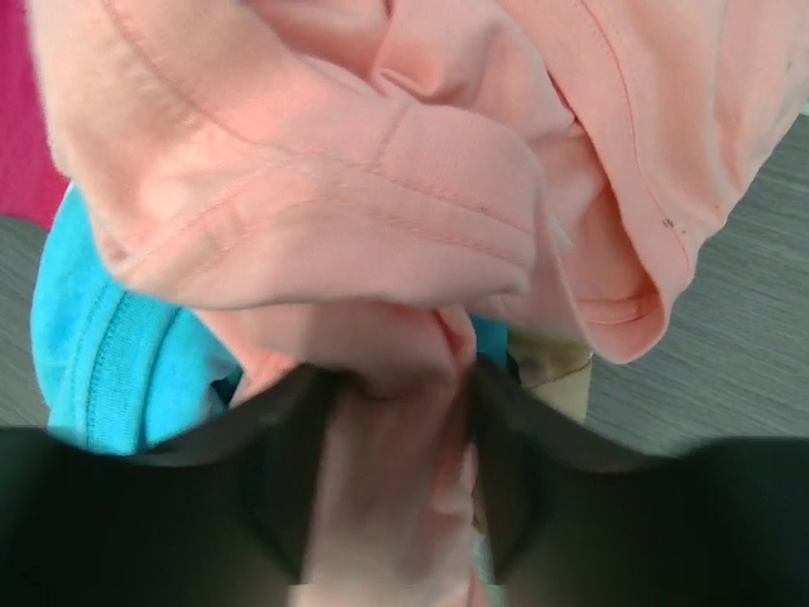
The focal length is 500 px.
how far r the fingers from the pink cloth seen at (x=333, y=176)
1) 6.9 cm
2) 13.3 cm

1

